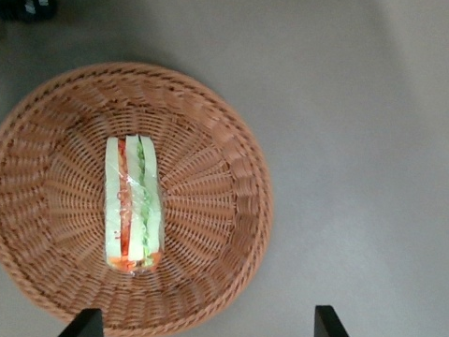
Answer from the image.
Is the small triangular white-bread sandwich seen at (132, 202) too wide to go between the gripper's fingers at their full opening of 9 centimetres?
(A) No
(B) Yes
A
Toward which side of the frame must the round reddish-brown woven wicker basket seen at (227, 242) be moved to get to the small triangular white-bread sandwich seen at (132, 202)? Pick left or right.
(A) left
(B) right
A
